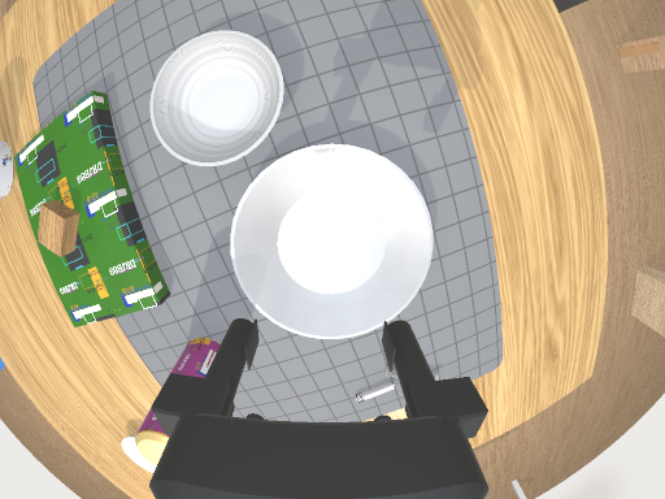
the bowl near x=216, y=98 to the book near x=107, y=216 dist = 14.1 cm
range to the plate near x=331, y=241 = 24.9 cm
the block near x=57, y=228 camera depth = 18.6 cm
closer to camera (the book near x=107, y=216 vs the battery near x=374, y=391) = The book
depth to the bowl near x=216, y=98 = 20.7 cm
